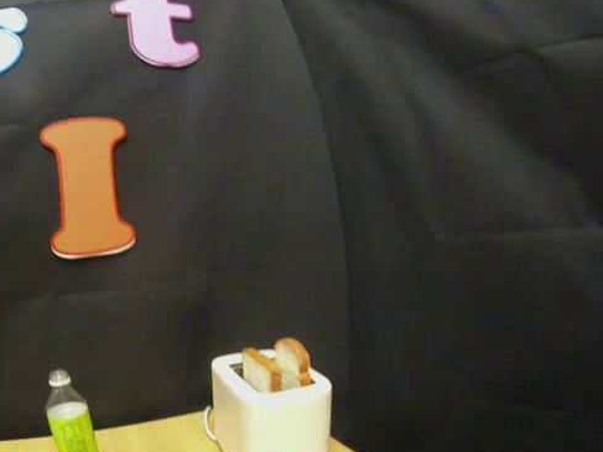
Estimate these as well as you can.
1. What's the depth to the bottle at column 73, row 427?
Options: 23 cm | 39 cm
39 cm
2. For this photo, is the spot at column 307, row 173 or the spot at column 313, row 425 closer to the camera?
Options: the spot at column 313, row 425 | the spot at column 307, row 173
the spot at column 313, row 425
3. Give the depth of the spot at column 217, row 307 relative to the camera.
Options: 120 cm | 79 cm
79 cm
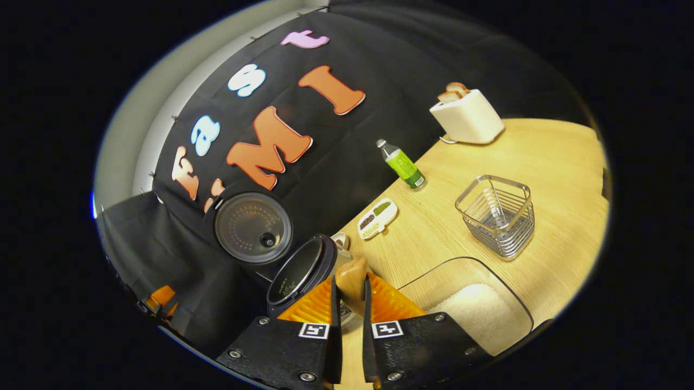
4. What's the depth to the wooden spoon at column 351, row 279?
Options: 4 cm | 7 cm | 12 cm
12 cm
5. For this photo, is the spot at column 283, row 192 or the spot at column 406, row 239 closer to the camera?
Options: the spot at column 283, row 192 | the spot at column 406, row 239
the spot at column 406, row 239
6. Give the depth of the spot at column 462, row 170 relative to the camera.
Options: 69 cm | 42 cm | 112 cm | 183 cm
42 cm
